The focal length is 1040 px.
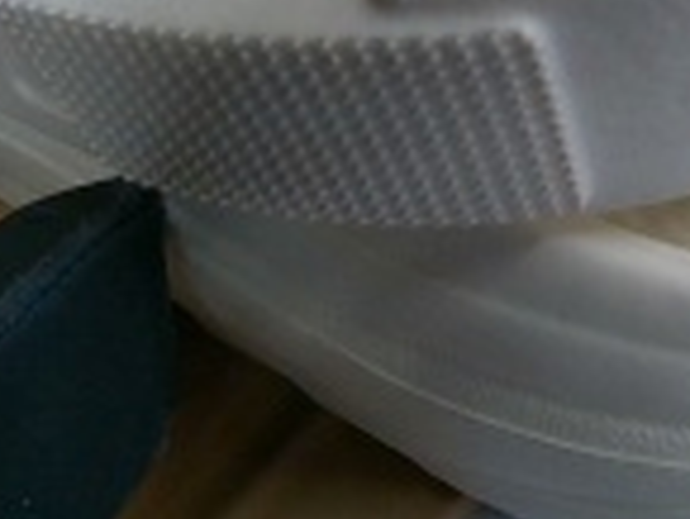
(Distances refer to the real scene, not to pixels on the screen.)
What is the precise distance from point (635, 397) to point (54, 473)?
0.041 meters

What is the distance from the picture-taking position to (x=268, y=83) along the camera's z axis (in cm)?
6.2

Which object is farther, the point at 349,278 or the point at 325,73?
the point at 349,278

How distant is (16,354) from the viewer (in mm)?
74

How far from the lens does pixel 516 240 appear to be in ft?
0.227

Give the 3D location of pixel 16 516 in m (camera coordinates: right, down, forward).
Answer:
(-0.021, 0.017, 0.076)

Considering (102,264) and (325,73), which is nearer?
(325,73)

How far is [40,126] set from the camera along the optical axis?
9.5 centimetres

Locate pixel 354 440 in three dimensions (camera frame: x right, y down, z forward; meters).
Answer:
(0.002, 0.021, 0.129)

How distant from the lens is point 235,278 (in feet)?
0.296

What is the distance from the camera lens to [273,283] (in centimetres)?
8.8

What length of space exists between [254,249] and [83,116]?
0.66 inches

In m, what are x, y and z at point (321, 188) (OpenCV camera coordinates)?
(-0.001, -0.005, 0.068)

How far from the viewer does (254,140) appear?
0.068 m

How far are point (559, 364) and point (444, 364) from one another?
1.0cm

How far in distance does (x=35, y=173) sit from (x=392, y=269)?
0.046m

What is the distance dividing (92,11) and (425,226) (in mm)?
25

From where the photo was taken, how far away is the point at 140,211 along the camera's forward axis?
86 mm

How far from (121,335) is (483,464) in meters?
0.031

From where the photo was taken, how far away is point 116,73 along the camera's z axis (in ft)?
0.230
